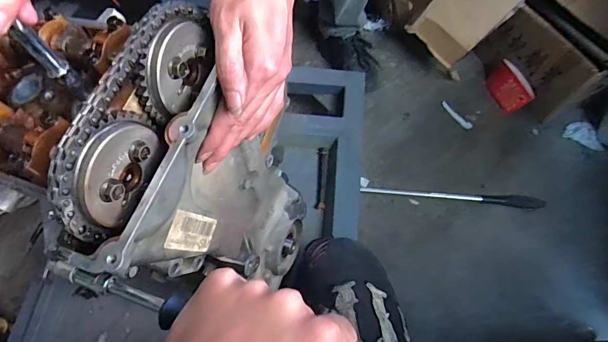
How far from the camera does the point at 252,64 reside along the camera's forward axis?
0.936ft

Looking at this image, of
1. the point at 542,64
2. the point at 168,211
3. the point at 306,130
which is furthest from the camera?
the point at 542,64

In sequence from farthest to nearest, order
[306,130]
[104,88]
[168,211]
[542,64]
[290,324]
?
[542,64] > [306,130] > [168,211] > [104,88] > [290,324]

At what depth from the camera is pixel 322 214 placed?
81.7 centimetres

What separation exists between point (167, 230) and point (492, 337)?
2.713 feet

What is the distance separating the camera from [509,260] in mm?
930

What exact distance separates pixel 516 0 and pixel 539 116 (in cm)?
31.4

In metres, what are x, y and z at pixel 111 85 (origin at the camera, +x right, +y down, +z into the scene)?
(-0.124, -0.054, 0.237)

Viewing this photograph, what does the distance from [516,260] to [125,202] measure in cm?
93.5

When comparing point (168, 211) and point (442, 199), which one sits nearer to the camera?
point (168, 211)

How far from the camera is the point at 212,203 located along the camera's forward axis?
367 millimetres

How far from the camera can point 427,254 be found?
92.6 centimetres

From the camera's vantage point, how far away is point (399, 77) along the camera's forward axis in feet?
3.629

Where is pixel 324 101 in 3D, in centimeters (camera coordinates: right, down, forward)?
(4.8, -17.3, 95.9)

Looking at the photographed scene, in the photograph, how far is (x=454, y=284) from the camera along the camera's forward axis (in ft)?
2.971

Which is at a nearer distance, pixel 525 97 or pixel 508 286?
pixel 508 286

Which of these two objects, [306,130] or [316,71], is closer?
[306,130]

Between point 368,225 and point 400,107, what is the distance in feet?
1.278

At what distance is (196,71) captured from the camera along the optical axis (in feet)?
1.001

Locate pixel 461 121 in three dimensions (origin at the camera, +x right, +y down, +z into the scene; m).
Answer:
(0.443, -0.139, 1.100)

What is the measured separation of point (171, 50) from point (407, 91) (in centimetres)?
94.1

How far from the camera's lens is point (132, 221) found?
24.7 cm

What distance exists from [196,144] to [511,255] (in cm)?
88.0
